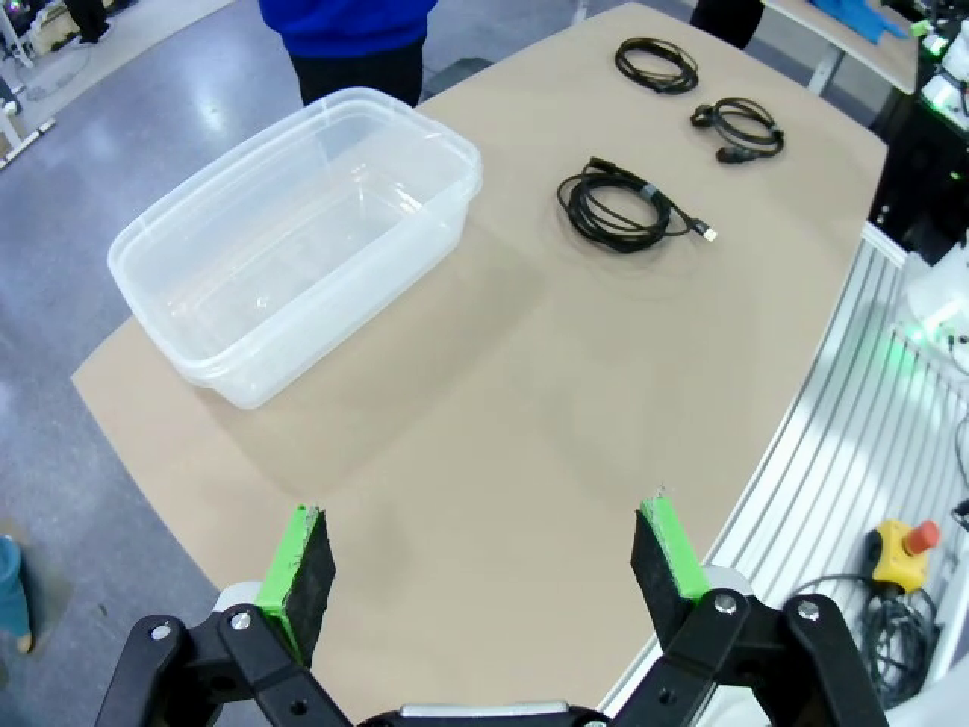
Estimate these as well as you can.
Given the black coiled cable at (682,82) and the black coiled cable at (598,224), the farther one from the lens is the black coiled cable at (682,82).
